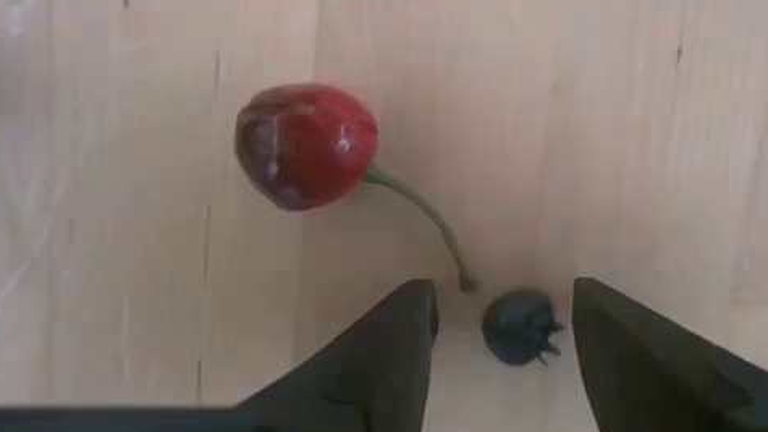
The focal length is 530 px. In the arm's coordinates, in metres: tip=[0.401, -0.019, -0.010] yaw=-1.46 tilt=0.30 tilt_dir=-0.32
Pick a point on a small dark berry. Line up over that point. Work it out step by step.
Small dark berry: pixel (521, 327)
Going straight down, the gripper lands at: (494, 312)
Gap right in the image ≈ 0.005 m
Gap up in the image ≈ -0.002 m
Image right, in the arm's axes = (cos(yaw), sin(yaw)) = (cos(-1.46), sin(-1.46)) = (0.111, -0.994)
Image up, in the arm's axes = (-sin(yaw), cos(yaw)) = (0.994, 0.111)
Move = gap right · image right + gap up · image up = 0.005 · (0.111, -0.994) + (-0.002) · (0.994, 0.111) = (-0.001, -0.005) m
Goal = tip + move = (0.401, -0.019) + (-0.001, -0.005) = (0.400, -0.024) m
Length of the move = √((-0.001)² + (-0.005)²) = 0.005 m
Lined up before moving (within 0.02 m)? 0.005 < 0.02, so yes
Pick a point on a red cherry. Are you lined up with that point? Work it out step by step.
Red cherry: pixel (308, 144)
Going straight down, the gripper lands at: (494, 312)
Gap right in the image ≈ -0.034 m
Gap up in the image ≈ 0.034 m
Image right, in the arm's axes = (cos(yaw), sin(yaw)) = (cos(-1.46), sin(-1.46)) = (0.111, -0.994)
Image up, in the arm's axes = (-sin(yaw), cos(yaw)) = (0.994, 0.111)
Move = gap right · image right + gap up · image up = -0.034 · (0.111, -0.994) + 0.034 · (0.994, 0.111) = (0.030, 0.038) m
Goal = tip + move = (0.401, -0.019) + (0.030, 0.038) = (0.431, 0.019) m
Length of the move = √(0.030² + 0.038²) = 0.048 m
Lined up (within 0.02 m)? 0.048 ≥ 0.02, so no
